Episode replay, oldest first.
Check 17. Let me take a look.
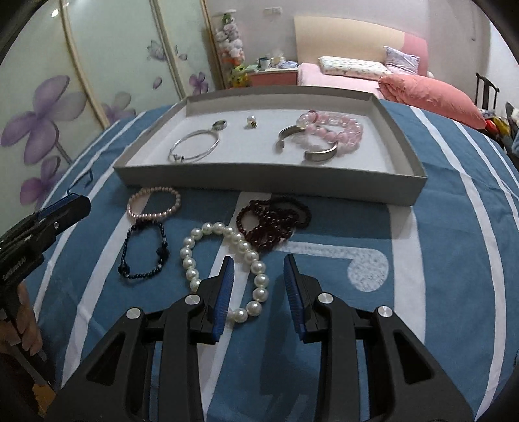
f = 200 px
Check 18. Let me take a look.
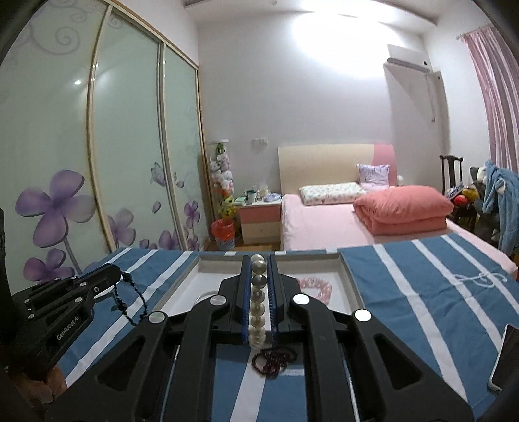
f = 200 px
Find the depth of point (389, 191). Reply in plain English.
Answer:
Estimated at 124.6 centimetres.
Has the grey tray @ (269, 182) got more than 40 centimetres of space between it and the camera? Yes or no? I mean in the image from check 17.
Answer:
no
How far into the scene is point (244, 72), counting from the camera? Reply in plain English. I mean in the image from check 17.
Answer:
Maybe 168.0 centimetres.
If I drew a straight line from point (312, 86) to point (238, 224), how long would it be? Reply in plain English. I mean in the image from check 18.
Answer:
About 186.6 centimetres.
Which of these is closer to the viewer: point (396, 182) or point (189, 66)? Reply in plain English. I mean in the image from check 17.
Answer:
Point (396, 182) is the nearer one.
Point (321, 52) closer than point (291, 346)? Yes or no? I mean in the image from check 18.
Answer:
no
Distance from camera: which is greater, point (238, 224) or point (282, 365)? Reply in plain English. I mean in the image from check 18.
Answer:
Farther: point (238, 224)
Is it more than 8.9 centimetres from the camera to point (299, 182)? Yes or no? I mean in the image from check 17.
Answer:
yes
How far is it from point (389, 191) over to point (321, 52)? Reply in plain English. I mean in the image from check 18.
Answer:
Estimated: 194.2 centimetres.
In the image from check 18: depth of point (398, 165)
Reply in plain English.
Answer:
It's roughly 209.0 centimetres from the lens.
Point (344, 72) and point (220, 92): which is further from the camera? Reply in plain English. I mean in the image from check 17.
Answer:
Point (344, 72) is the farther one.
